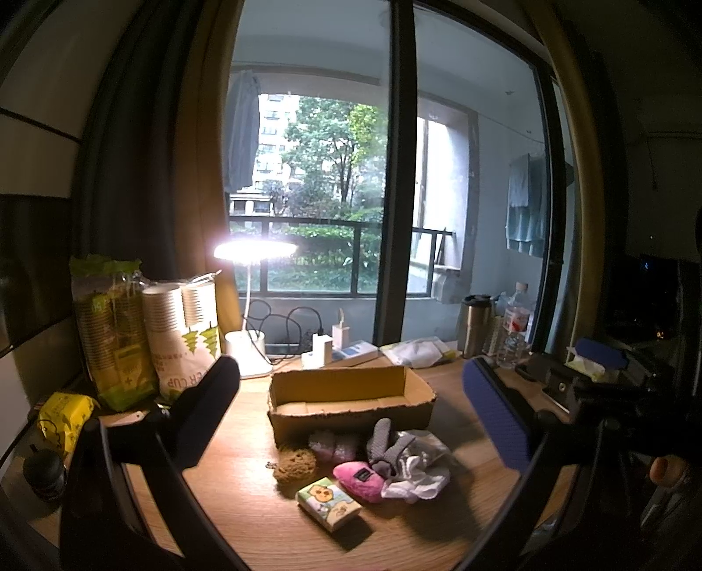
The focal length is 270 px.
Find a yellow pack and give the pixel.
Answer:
(64, 417)

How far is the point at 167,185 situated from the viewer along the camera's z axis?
1.435 ft

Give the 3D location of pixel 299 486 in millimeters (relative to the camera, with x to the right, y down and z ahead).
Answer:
(-63, 261, 269)

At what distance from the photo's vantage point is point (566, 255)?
963mm

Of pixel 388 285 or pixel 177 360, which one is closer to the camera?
pixel 177 360

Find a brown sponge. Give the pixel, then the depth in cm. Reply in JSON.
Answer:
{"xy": [295, 466], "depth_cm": 27.7}

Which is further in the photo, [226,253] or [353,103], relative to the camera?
[353,103]

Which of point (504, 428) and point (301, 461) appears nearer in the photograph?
point (504, 428)

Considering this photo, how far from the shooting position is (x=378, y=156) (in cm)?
76.1

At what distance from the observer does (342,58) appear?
2.186ft

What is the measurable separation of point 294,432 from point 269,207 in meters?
0.590

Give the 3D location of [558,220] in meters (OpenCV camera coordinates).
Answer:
(0.971, -0.287, 0.940)

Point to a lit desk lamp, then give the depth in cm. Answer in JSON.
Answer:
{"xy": [250, 347], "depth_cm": 55.3}

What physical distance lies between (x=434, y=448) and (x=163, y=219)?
628 millimetres

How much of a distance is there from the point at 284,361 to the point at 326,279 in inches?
11.34

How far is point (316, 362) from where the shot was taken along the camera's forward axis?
0.586m

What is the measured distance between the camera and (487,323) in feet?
2.130

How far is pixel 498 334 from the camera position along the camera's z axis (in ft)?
2.108

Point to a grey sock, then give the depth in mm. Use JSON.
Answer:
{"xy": [381, 441], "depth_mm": 309}

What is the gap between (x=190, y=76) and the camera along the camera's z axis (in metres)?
0.366

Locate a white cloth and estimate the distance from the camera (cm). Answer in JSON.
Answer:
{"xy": [417, 481], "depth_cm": 23.8}

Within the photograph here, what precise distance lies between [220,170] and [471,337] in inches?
28.73

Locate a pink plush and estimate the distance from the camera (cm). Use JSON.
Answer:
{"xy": [359, 479], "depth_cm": 26.2}
